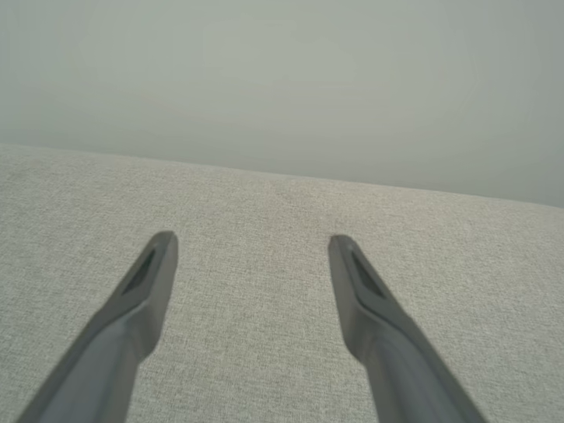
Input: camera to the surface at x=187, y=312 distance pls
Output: 0.251 metres.
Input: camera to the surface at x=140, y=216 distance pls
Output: 0.324 metres.
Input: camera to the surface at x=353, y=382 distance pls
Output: 0.232 metres.
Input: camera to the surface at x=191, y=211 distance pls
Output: 0.343 metres.
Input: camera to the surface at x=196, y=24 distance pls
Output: 0.519 metres.
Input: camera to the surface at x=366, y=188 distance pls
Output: 0.425 metres.
